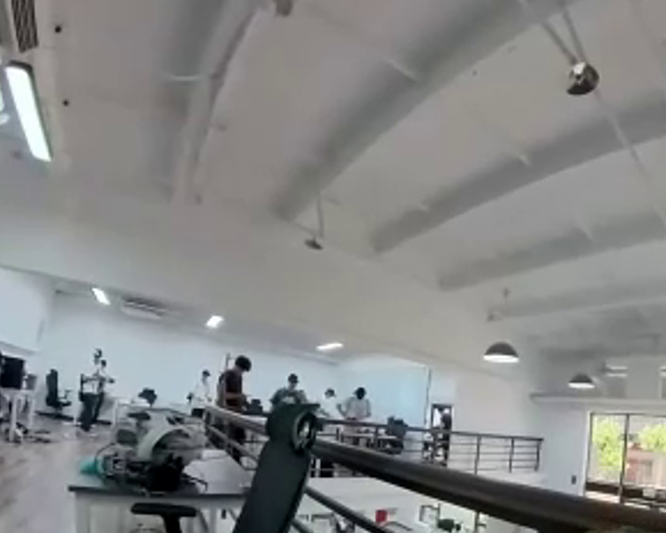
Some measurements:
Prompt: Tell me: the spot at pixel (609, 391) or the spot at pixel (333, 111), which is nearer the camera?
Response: the spot at pixel (333, 111)

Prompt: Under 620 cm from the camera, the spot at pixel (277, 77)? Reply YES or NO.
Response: YES

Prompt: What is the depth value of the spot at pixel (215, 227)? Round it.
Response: 487 cm

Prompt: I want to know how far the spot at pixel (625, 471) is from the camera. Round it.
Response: 373 cm

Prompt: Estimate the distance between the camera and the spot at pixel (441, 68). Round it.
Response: 268 cm

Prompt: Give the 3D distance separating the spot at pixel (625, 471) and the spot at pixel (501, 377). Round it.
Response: 285 cm

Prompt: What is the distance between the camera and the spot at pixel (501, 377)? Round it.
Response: 544 cm

